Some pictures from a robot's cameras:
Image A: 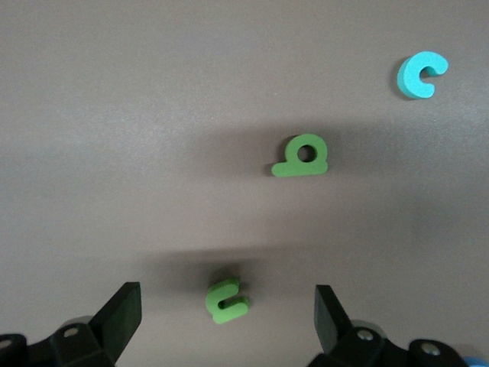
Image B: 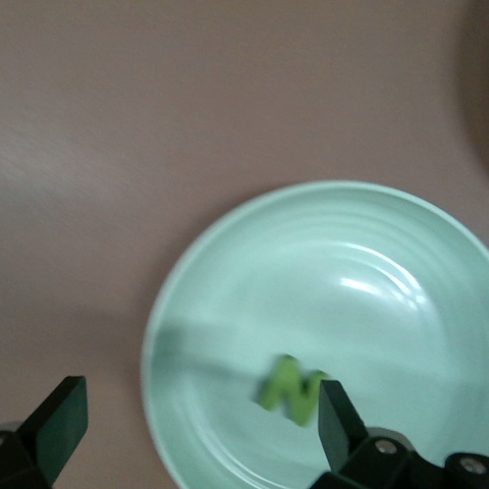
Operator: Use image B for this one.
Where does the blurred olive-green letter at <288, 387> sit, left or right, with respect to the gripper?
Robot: Confirmed: right.
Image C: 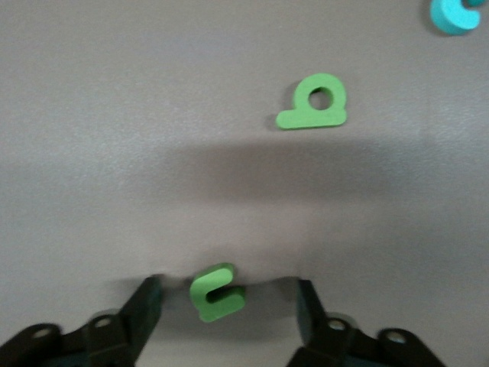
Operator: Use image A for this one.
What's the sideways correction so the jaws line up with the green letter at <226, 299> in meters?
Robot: I'd say 0.004 metres to the left.
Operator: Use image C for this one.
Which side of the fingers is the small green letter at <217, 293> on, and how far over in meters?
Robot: 0.005 metres to the left to line up with the small green letter at <217, 293>.
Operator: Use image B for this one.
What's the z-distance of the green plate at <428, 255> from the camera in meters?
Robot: The depth is 0.211 metres.
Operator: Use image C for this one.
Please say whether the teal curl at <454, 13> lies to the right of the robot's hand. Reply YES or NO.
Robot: YES
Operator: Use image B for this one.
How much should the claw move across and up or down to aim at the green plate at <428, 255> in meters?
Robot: Translate 0.118 metres to the right and 0.054 metres up.
